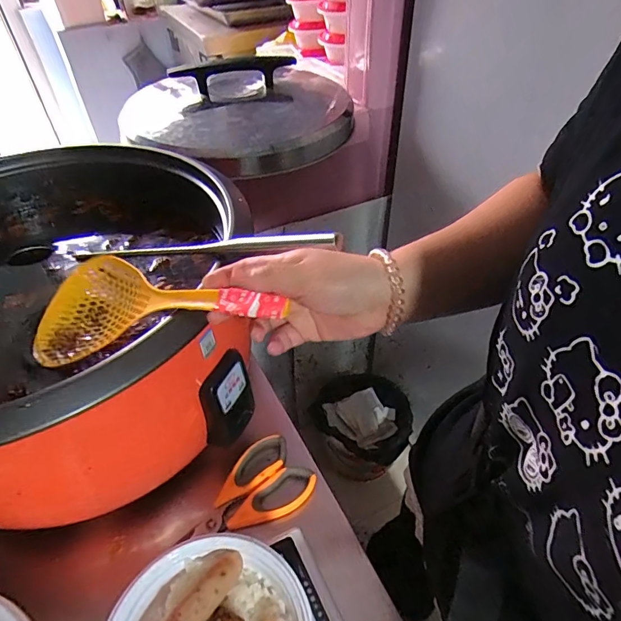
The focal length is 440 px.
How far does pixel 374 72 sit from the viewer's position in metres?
0.929

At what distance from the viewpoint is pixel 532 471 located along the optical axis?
0.236m

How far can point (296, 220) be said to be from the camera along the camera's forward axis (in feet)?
3.425

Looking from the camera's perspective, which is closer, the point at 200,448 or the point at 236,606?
the point at 236,606

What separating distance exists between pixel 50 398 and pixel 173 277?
0.238 metres

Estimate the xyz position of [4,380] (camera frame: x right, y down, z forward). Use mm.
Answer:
(-313, 72, 448)

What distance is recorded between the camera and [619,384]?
18.0 cm

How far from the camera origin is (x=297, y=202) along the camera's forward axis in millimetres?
1006

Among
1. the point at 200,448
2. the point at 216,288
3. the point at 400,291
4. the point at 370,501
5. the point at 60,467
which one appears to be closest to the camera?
the point at 400,291

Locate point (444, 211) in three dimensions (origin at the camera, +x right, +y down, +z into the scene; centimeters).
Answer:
(33.1, -24.4, 108.0)

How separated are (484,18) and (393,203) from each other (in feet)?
1.304

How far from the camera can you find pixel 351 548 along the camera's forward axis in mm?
512

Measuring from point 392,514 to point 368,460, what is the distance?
228 millimetres

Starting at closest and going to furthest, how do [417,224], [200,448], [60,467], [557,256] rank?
[557,256] < [60,467] < [200,448] < [417,224]

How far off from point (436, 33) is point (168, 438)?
84.2 centimetres

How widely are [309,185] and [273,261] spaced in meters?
0.687

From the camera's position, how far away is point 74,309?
20.33 inches

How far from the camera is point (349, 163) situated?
39.67 inches

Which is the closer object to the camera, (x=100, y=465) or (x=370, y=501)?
(x=100, y=465)

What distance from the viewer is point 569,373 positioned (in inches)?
8.02

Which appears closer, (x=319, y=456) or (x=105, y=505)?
(x=105, y=505)

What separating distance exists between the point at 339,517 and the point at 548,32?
0.960m

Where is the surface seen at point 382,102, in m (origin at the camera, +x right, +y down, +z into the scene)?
(0.158, -0.458, 0.965)
